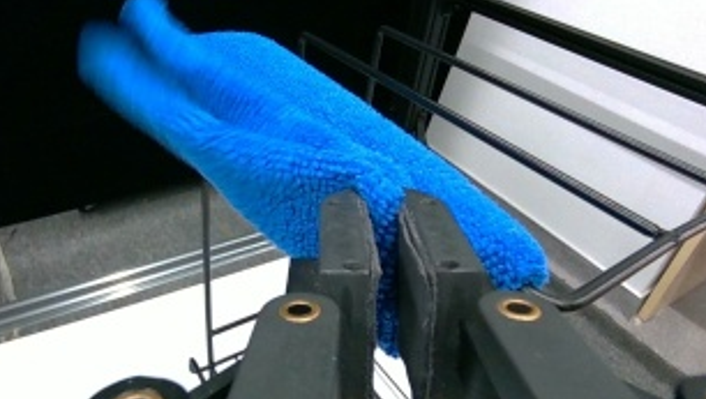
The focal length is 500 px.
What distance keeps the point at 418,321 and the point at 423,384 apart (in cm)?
1.0

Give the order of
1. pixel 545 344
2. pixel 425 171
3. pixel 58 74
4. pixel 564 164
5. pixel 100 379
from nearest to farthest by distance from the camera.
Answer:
1. pixel 545 344
2. pixel 425 171
3. pixel 100 379
4. pixel 58 74
5. pixel 564 164

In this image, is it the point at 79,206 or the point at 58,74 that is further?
the point at 79,206

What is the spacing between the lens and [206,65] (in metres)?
0.158

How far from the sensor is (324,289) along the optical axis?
7.5 cm

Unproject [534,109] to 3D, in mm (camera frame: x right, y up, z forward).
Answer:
(521, 260, 1467)

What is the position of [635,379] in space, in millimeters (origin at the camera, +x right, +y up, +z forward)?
(674, -431, 1220)

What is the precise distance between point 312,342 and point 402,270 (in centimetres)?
3.2

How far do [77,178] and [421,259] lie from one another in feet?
4.582

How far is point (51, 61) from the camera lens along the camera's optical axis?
106.8cm

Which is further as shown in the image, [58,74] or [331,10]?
[331,10]

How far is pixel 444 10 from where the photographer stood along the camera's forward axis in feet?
4.187

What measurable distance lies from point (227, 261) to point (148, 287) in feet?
0.701

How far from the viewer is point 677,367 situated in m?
1.268

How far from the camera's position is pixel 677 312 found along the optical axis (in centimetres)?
143.4

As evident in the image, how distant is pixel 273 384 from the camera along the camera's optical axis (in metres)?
0.055

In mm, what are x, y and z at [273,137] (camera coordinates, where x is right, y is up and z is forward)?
(-21, 16, 131)

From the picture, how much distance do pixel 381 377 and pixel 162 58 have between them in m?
0.312

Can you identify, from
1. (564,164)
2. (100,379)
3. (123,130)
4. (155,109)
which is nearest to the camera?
(155,109)

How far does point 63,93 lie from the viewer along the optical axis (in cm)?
112.6

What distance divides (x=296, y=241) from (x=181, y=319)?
1.107 ft

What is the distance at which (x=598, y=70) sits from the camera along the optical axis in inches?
51.03

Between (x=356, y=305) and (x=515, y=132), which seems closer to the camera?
(x=356, y=305)
